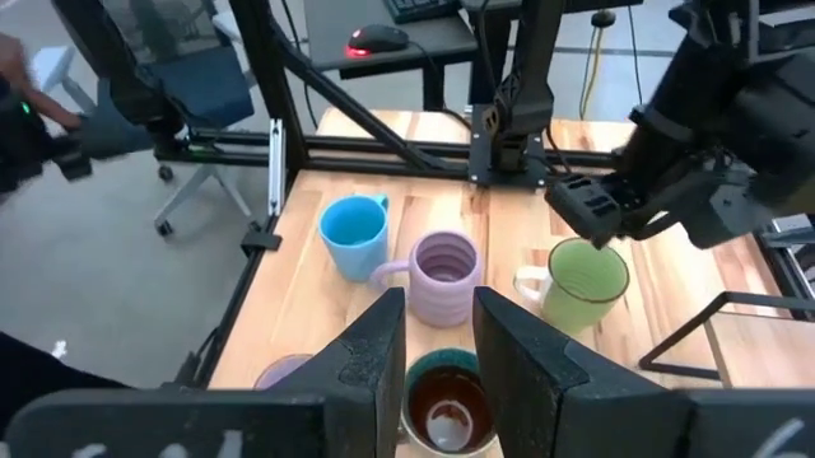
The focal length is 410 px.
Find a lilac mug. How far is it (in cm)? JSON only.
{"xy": [442, 266], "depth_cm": 52.7}
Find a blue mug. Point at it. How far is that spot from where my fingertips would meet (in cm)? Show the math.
Where the fingertips would meet: pixel (443, 301), depth ≈ 10.9 cm
Blue mug: pixel (354, 216), depth ≈ 57.4 cm
Ahead = object depth - fingertip depth = 57.4 - 10.9 = 46.5 cm
Right of the fingertips ≈ -7.8 cm
Down from the fingertips ≈ -3.8 cm
Total distance = √(ahead² + right² + down²) = √(46.5² + (-7.8)² + (-3.8)²) = 47.3 cm
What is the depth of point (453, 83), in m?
1.906
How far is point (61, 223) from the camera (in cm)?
180.3
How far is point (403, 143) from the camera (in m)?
0.671
